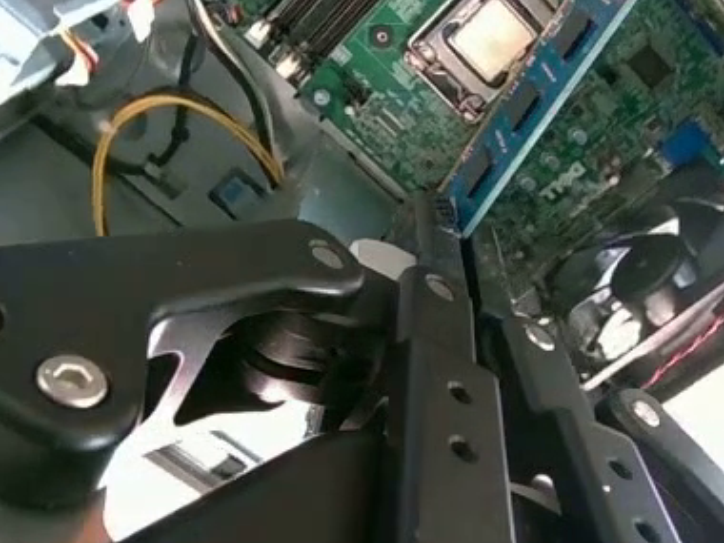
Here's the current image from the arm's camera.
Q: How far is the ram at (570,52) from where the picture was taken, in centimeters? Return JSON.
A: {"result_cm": 15.9}
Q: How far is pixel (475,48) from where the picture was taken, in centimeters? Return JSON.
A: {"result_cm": 36.6}
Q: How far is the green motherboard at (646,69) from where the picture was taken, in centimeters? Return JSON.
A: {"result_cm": 37.0}
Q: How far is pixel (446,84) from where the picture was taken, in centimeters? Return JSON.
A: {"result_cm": 37.6}
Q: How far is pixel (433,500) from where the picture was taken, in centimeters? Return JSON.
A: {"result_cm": 7.6}
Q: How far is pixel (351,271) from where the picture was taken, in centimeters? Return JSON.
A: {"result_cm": 11.9}
